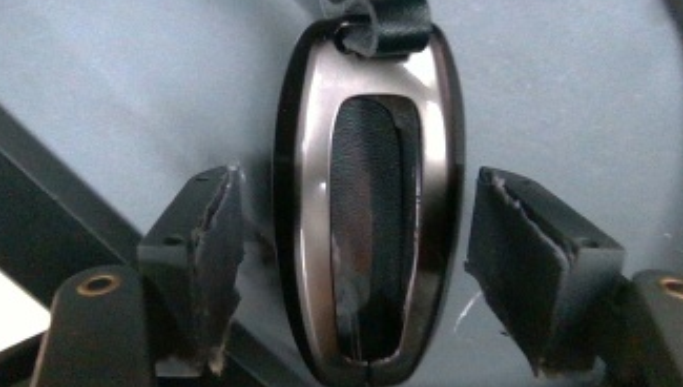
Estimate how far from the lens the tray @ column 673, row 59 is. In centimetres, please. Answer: 12.1 cm
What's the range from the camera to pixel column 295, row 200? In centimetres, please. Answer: 9.6 cm
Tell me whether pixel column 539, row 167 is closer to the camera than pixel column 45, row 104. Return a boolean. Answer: False
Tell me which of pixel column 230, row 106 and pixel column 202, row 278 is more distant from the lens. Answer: Pixel column 230, row 106
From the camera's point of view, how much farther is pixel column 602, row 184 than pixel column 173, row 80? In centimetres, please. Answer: 2.1 cm
